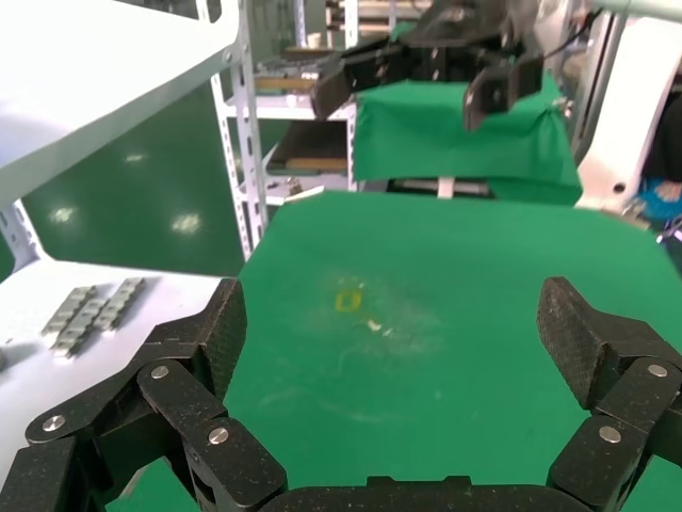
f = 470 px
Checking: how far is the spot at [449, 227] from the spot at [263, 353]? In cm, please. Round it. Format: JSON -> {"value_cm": 39}
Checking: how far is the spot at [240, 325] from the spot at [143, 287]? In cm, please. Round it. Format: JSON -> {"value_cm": 70}
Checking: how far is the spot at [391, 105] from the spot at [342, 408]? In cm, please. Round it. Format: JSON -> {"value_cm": 117}
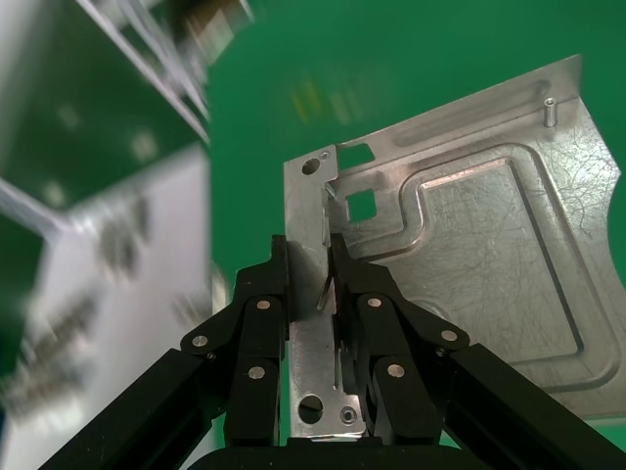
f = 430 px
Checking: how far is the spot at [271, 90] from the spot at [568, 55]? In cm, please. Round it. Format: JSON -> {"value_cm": 34}
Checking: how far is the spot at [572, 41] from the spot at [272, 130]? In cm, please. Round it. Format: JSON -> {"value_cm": 33}
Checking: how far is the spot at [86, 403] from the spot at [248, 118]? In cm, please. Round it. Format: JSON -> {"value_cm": 45}
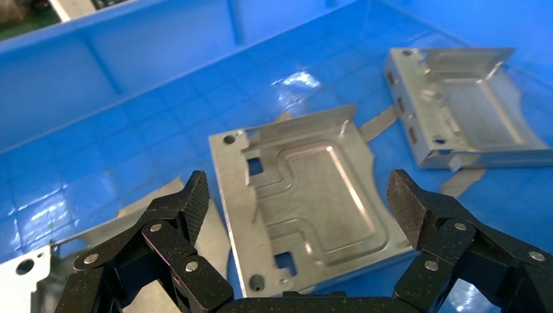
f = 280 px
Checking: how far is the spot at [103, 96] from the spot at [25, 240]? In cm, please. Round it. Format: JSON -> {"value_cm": 15}
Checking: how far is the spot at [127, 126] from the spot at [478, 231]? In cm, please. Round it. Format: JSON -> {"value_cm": 30}
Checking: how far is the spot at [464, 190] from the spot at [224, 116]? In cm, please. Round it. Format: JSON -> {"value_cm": 23}
